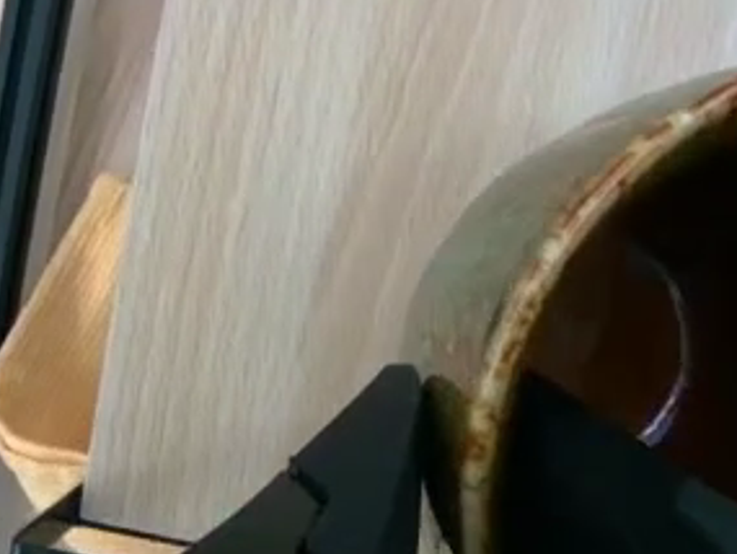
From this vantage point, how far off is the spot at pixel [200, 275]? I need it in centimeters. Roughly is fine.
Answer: 23 centimeters.
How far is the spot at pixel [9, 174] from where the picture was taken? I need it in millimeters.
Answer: The depth is 369 millimeters.
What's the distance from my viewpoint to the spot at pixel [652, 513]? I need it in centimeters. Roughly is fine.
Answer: I'd estimate 7 centimeters.
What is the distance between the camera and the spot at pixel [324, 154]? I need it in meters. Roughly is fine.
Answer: The depth is 0.22 meters.
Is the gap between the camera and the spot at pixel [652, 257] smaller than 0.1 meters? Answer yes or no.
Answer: no
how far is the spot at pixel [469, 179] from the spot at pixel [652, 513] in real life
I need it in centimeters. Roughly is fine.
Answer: Around 16 centimeters.
